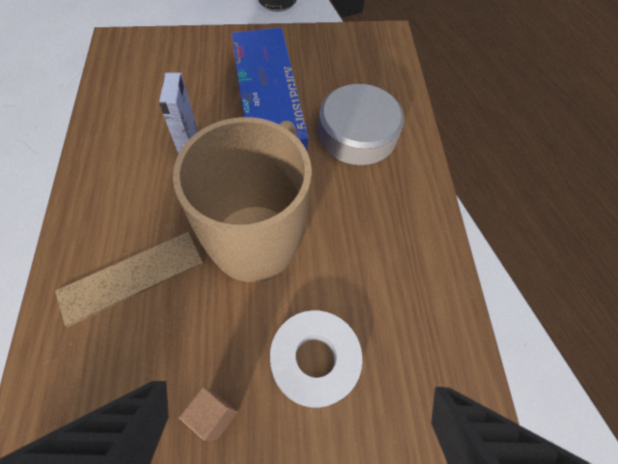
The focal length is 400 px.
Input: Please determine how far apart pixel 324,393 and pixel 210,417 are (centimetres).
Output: 8.8
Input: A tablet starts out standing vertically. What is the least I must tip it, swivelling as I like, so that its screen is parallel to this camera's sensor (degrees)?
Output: 63
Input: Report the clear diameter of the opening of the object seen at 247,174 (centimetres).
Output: 8.4
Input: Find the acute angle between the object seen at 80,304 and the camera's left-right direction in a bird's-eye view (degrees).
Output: 29
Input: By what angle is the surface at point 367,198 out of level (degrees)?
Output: 0
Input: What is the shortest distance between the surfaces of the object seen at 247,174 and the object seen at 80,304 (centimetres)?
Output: 1.0
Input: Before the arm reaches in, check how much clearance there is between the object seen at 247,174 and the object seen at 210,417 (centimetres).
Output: 8.7
